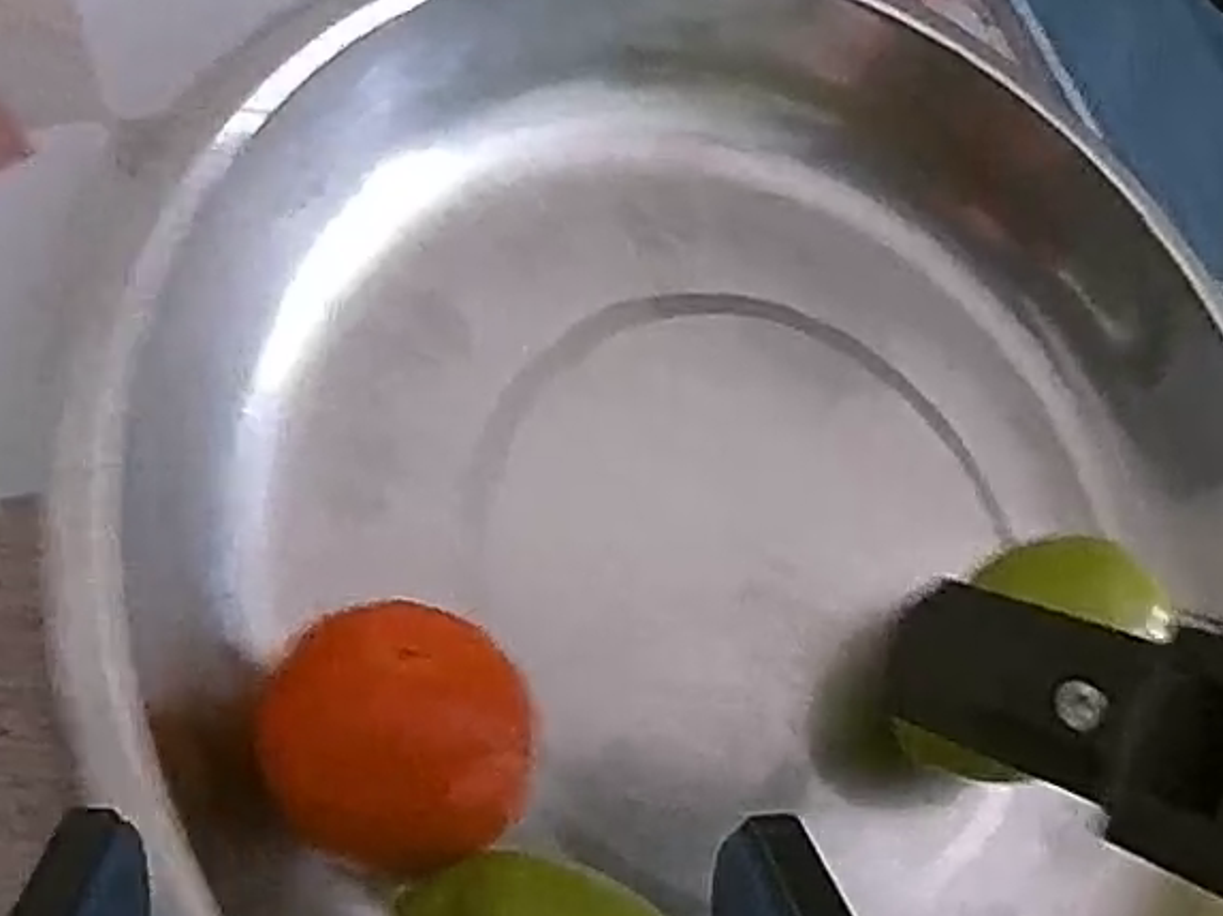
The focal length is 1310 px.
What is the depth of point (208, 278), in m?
0.182
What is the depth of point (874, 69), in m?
0.239
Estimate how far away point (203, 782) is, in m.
0.161
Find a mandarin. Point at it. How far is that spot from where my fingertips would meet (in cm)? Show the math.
Where the fingertips would meet: at (415, 832), depth ≈ 13.1 cm
Mandarin: at (391, 735), depth ≈ 15.7 cm
Forward = object depth - fingertip depth = 15.7 - 13.1 = 2.6 cm
Right of the fingertips ≈ -0.3 cm
Down from the fingertips ≈ -0.5 cm
Distance = √(forward² + right² + down²) = √(2.6² + (-0.3)² + (-0.5)²) = 2.7 cm
